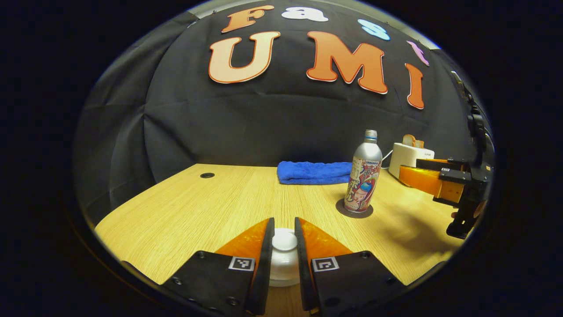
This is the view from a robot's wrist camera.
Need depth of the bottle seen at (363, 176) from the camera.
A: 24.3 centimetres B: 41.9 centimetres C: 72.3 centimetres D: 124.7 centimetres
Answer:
A: 24.3 centimetres
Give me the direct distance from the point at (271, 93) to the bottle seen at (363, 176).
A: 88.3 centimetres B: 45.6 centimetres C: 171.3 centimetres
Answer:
B: 45.6 centimetres
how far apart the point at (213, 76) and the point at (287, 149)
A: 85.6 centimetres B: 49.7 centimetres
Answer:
B: 49.7 centimetres
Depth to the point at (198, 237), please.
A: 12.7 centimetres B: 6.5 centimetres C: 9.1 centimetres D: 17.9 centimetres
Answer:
D: 17.9 centimetres
